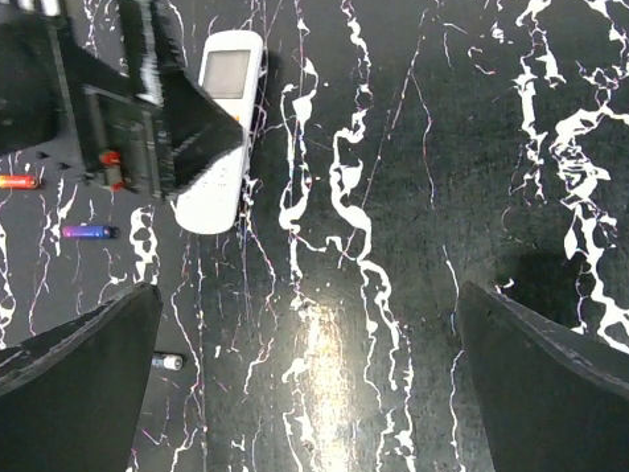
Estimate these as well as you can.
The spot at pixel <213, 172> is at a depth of 358 millimeters.
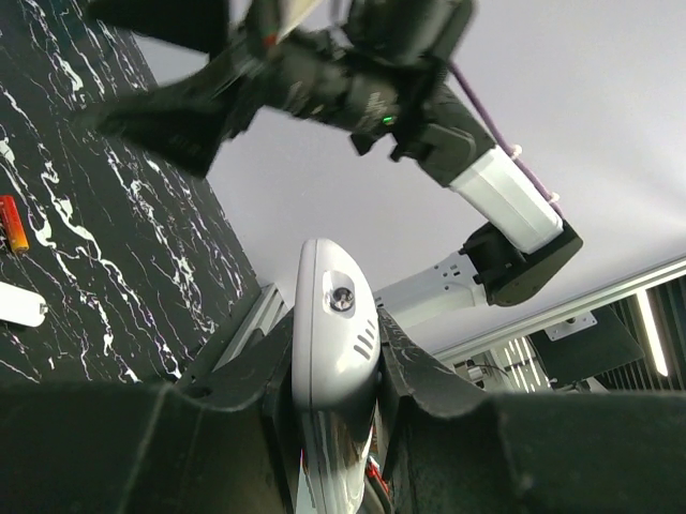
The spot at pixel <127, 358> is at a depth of 375 millimeters.
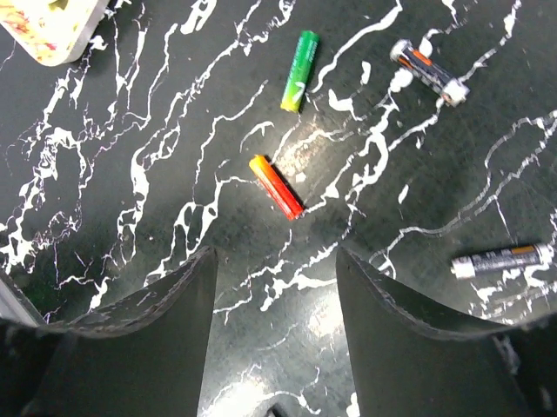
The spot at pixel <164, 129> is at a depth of 234 millimeters.
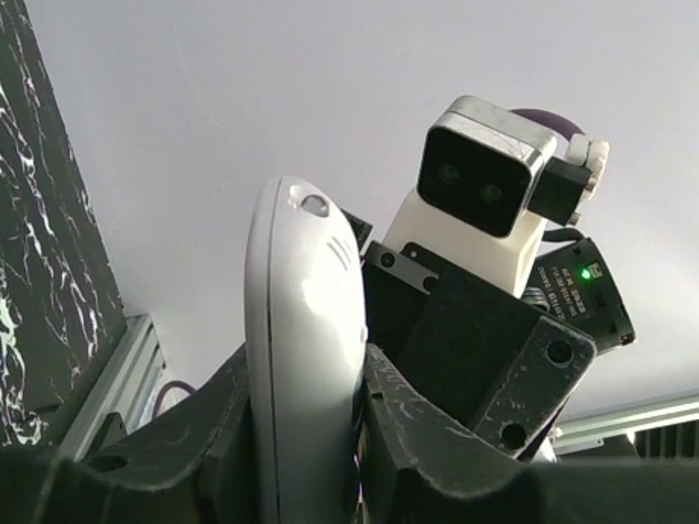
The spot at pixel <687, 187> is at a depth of 778 millimeters.
